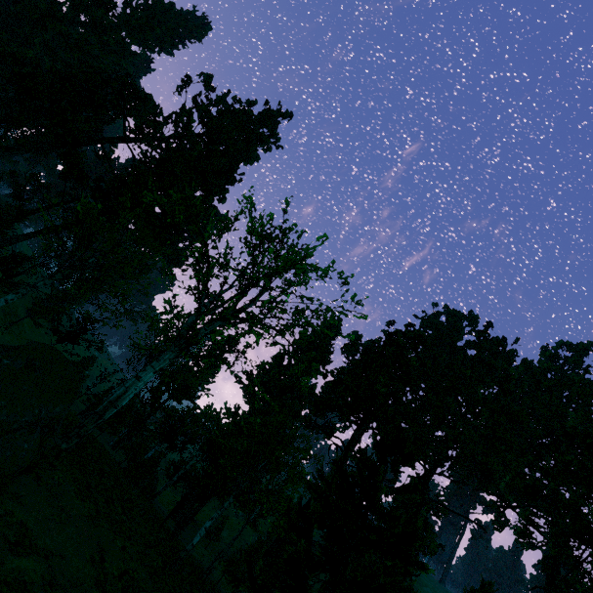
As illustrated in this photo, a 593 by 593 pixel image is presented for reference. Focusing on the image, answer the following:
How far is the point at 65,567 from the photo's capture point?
11.7 metres

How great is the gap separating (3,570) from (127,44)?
82.0 meters

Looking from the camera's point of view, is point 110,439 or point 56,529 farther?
point 110,439

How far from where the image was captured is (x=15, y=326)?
4433cm

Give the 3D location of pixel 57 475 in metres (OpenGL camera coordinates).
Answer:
(-11.52, -8.61, -15.05)

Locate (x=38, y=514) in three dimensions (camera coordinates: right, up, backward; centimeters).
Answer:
(-1044, -883, -1265)

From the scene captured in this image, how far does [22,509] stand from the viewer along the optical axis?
12.2m

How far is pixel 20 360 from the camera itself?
1461 cm

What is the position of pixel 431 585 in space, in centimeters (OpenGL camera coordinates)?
(3152, -6754, -7230)

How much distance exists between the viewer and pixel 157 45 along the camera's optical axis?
69.7 m

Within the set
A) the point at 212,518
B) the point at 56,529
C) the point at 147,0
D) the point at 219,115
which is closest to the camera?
the point at 56,529

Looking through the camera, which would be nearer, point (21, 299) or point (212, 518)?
point (212, 518)

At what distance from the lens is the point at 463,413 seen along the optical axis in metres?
43.1

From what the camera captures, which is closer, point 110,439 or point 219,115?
point 219,115

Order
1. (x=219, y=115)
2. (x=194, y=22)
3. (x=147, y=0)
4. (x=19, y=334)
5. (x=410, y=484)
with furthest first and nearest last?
1. (x=194, y=22)
2. (x=147, y=0)
3. (x=19, y=334)
4. (x=219, y=115)
5. (x=410, y=484)

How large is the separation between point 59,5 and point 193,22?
2765 centimetres

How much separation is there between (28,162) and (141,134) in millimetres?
55659

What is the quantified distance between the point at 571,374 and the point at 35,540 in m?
65.4

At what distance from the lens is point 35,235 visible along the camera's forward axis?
27868 millimetres

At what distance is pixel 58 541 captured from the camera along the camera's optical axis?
1230cm

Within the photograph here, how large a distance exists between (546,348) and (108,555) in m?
69.4

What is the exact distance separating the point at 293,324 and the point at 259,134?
28.8 metres

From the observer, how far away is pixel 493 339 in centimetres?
5053
